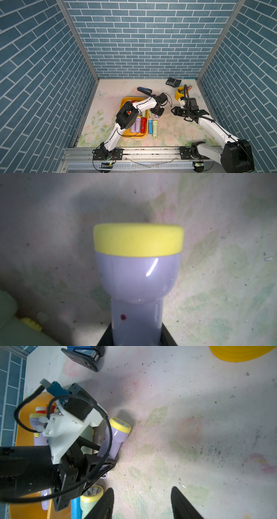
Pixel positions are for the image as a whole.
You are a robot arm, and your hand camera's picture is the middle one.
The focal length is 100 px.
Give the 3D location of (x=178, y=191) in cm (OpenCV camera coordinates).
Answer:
(2.9, -4.6, 7.6)

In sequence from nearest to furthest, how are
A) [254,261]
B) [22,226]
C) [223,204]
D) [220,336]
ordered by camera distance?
[22,226]
[223,204]
[254,261]
[220,336]

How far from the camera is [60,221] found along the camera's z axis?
0.218ft

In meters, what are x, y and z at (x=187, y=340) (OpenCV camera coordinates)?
(0.060, 0.095, 0.120)

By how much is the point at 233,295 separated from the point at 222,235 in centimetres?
7.1

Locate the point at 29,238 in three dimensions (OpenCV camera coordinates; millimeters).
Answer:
(-73, -13, 65)

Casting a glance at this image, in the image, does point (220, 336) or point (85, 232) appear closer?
point (85, 232)

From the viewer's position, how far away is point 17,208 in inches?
2.38

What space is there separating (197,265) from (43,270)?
128 mm

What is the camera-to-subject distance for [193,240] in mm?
88

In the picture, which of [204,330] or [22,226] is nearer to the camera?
[22,226]

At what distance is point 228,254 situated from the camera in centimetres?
10.0

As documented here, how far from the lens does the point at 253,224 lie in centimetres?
9.6

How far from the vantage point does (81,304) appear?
8.2 centimetres

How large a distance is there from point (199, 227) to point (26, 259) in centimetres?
13.4

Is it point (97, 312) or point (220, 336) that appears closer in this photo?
point (97, 312)

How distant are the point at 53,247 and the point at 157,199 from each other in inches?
3.14

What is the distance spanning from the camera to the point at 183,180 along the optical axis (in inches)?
2.96

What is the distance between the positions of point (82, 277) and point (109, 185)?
0.211 feet

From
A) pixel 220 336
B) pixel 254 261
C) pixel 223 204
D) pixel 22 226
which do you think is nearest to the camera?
pixel 22 226

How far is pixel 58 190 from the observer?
2.46 inches

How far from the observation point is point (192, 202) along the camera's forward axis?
3.17 inches

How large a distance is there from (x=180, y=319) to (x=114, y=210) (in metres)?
0.120
